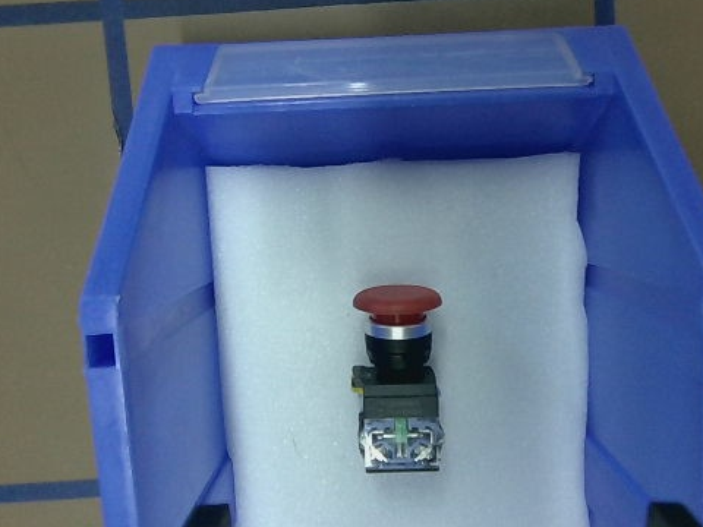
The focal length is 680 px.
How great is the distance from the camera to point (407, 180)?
0.311 metres

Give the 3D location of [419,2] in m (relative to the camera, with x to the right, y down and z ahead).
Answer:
(0.033, -0.127, 0.330)

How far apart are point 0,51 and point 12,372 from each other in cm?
15.8

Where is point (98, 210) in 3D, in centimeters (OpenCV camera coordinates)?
(-12.5, -2.6, 34.5)

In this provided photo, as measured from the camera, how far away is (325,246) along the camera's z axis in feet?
1.034

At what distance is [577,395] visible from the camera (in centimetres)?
31.5

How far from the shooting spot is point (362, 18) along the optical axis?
0.331 meters

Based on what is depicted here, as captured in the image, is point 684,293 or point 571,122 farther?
point 571,122

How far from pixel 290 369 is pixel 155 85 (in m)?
0.138

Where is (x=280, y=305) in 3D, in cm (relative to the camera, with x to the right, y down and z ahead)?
(-3.3, 1.9, 31.8)

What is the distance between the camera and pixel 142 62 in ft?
1.103

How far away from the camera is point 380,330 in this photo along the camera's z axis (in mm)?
287

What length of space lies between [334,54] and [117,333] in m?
0.146

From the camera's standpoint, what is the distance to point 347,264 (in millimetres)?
316

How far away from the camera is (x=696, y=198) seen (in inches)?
8.57

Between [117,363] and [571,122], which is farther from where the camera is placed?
[571,122]

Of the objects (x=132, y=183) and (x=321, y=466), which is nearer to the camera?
(x=132, y=183)

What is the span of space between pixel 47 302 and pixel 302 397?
5.48 inches

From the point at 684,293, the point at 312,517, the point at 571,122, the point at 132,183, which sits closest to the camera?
the point at 684,293

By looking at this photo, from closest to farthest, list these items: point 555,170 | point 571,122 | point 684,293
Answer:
point 684,293, point 571,122, point 555,170

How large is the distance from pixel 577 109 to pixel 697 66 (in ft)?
0.335

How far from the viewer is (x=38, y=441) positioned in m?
0.358

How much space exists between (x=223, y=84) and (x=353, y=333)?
124mm
